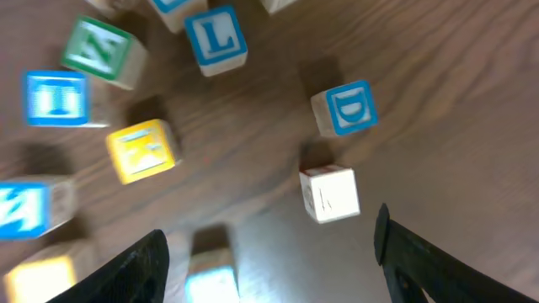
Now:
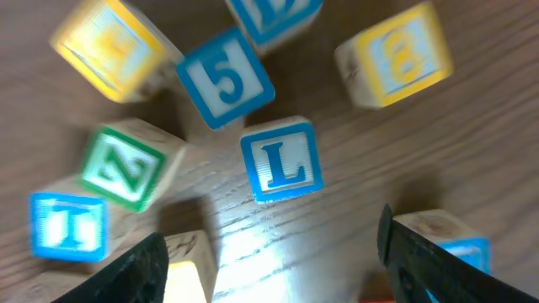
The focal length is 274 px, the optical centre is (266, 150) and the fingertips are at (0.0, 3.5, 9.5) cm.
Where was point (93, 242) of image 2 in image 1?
[79, 111]
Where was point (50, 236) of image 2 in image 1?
[42, 108]
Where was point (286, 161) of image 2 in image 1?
[219, 34]
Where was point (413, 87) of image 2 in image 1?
out of view
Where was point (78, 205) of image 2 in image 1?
[65, 79]
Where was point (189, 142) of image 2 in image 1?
[148, 48]
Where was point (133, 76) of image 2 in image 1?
out of view
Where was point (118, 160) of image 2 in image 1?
[94, 40]
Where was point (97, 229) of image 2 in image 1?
[81, 99]
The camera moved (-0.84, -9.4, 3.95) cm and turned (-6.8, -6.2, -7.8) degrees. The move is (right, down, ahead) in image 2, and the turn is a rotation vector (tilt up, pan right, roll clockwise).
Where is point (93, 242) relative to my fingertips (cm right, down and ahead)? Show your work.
Match in image 1: (79, 111)
Lens distortion: small
Without the rotation = (79, 111) rotated by (6.8, 6.2, 7.8) degrees = (124, 58)
Disparity in y = 58 − 242 = -184 px
Pixels from centre = 58 − 150 = -92 px
Depth = (focal length × move down − pixels from centre × move ahead) / disparity = (274 × (-9.4) − (-92) × 3.95) / (-184) = (-2575.6 − (-363.4)) / (-184) = -2212.2 / (-184) = 12.0 cm
Right of the camera = (x − centre x) × depth / focal length = (93 − 266) × 12.0 / 274 = -7.6 cm
Down from the camera = (y − centre y) × depth / focal length = (242 − 150) × 12.0 / 274 = 4.0 cm
Offset = (right, down, depth) − fingertips = (-7.6, 4.0, 12.0) − (0.0, 3.5, 9.5) = (-7.6, 0.5, 2.5) cm
If I closed now, would that point be between the fingertips? no
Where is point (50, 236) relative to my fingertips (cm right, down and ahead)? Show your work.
Match in image 1: (42, 108)
Lens distortion: small
Without the rotation = (42, 108) rotated by (6.8, 6.2, 7.8) degrees = (91, 52)
Disparity in y = 52 − 236 = -184 px
Pixels from centre = 52 − 150 = -98 px
Depth = (focal length × move down − pixels from centre × move ahead) / disparity = (274 × (-9.4) − (-98) × 3.95) / (-184) = (-2575.6 − (-387.1)) / (-184) = -2188.5 / (-184) = 11.9 cm
Right of the camera = (x − centre x) × depth / focal length = (50 − 266) × 11.9 / 274 = -9.4 cm
Down from the camera = (y − centre y) × depth / focal length = (236 − 150) × 11.9 / 274 = 3.7 cm
Offset = (right, down, depth) − fingertips = (-9.4, 3.7, 11.9) − (0.0, 3.5, 9.5) = (-9.4, 0.2, 2.4) cm
If I closed now, would that point be between the fingertips? no
